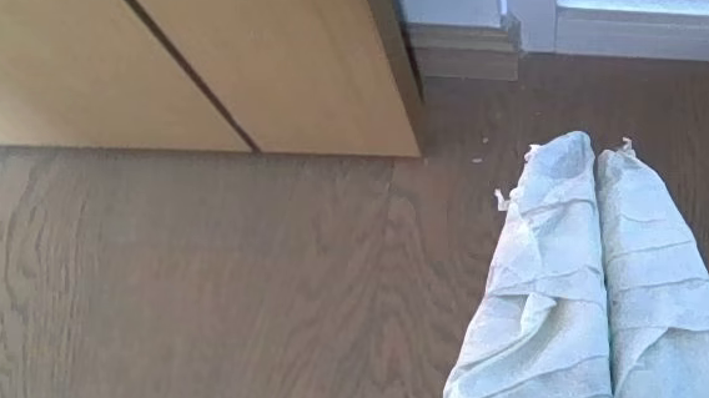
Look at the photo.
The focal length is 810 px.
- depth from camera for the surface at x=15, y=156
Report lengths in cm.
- 85.7 centimeters.
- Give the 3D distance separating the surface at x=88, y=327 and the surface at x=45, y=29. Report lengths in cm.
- 29.1 centimeters.
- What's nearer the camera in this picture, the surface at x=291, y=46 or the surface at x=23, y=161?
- The surface at x=291, y=46.
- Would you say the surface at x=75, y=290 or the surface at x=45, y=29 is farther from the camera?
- The surface at x=75, y=290.
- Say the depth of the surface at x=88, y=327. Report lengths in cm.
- 78.8 centimeters.
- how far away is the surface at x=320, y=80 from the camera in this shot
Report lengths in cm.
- 64.0 centimeters.
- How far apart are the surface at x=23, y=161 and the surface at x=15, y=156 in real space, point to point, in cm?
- 1.0 centimeters.
